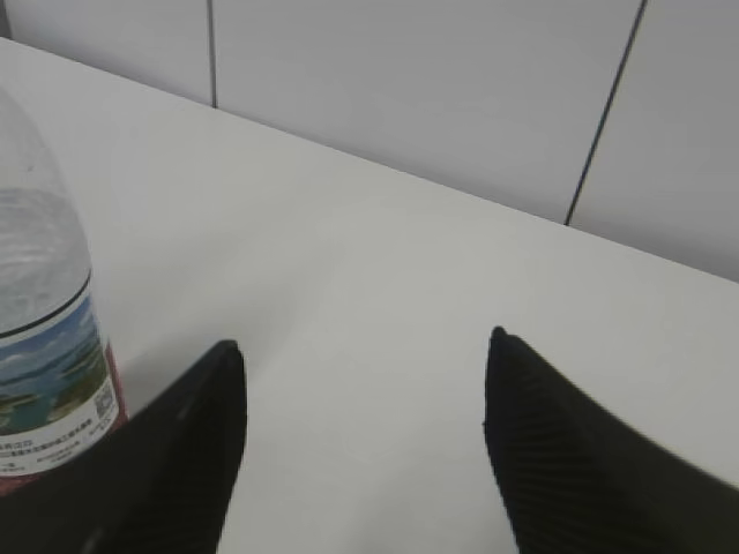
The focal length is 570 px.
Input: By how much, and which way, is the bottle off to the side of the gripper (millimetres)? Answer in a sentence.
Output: Centering the tool tip on the bottle calls for a sideways translation of 107 millimeters to the left.
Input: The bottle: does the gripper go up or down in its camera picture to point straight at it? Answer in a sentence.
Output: For the fingers to point right at the bottle, the wrist-cam view says move down.
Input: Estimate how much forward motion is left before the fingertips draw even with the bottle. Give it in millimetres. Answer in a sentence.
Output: Only counting the approach direction, the bottle is forward of the fingertip plane by 68 millimeters.
